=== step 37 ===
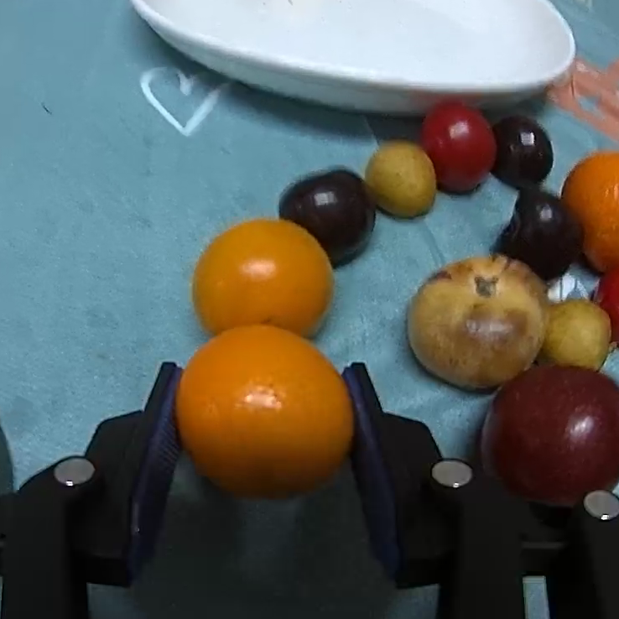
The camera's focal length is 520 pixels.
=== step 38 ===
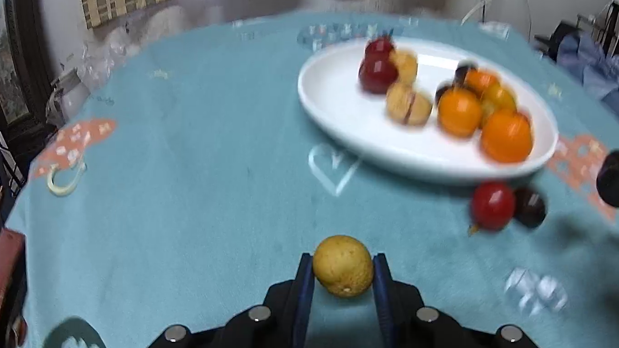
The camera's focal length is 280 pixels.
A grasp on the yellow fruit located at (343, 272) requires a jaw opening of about 25 millimetres.
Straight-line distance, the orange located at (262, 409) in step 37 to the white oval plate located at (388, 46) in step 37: 226 millimetres.
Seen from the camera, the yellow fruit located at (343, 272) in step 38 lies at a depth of 107 millimetres.
